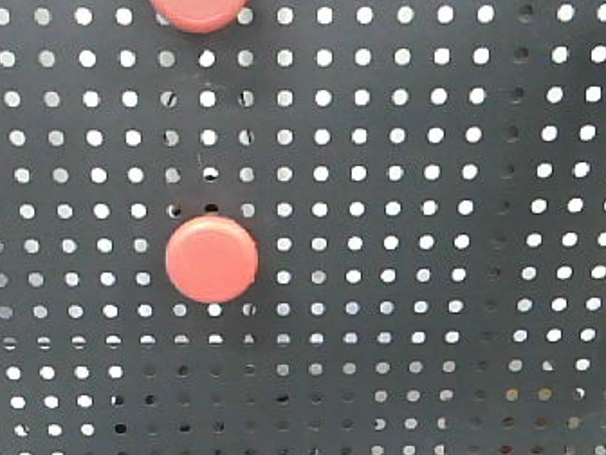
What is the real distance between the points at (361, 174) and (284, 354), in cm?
9.1
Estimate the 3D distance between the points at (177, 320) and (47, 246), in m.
0.066
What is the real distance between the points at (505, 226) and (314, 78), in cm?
10.6
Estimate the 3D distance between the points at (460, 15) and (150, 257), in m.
0.163
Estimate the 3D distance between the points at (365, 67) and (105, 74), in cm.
10.5
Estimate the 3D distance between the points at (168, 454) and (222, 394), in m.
0.042
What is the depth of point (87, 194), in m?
0.379
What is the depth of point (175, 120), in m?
0.367
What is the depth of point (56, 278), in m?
0.395
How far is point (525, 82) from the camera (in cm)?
36.4
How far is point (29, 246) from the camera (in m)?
0.389
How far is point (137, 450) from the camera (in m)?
0.436
